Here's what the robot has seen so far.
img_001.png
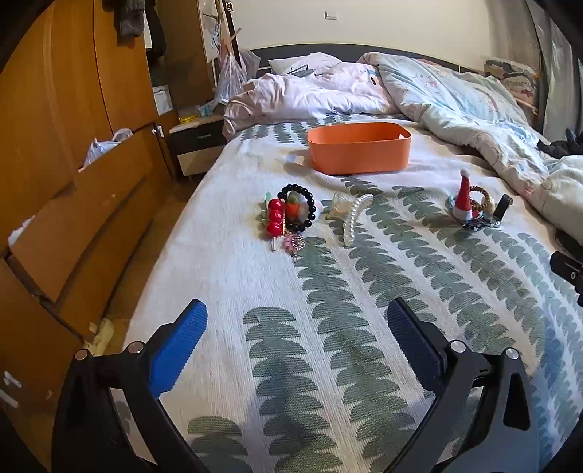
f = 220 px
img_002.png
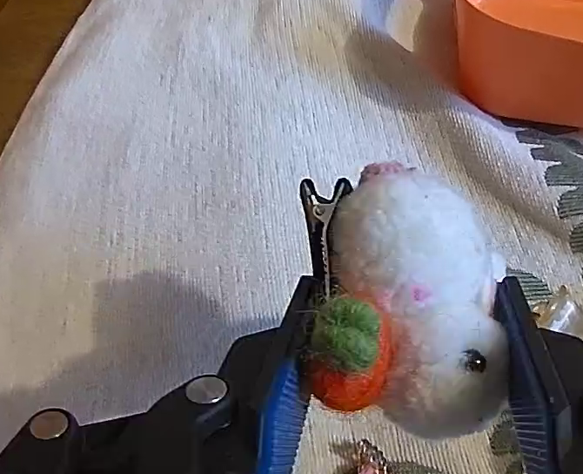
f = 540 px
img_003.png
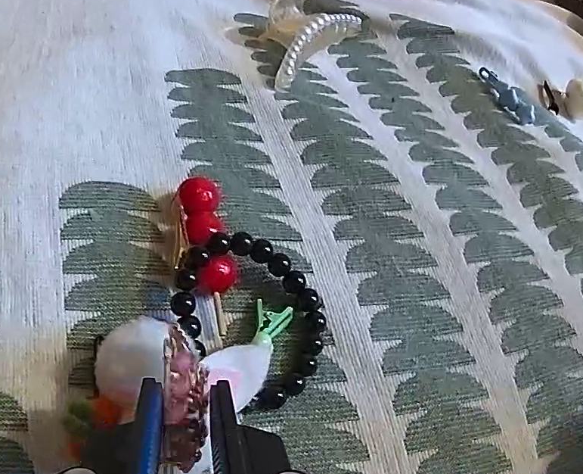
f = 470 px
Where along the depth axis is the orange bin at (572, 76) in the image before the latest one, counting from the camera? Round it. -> 21 cm
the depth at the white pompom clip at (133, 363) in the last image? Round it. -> 13 cm
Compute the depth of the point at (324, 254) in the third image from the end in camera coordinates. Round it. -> 25 cm
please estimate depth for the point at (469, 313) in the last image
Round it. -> 21 cm
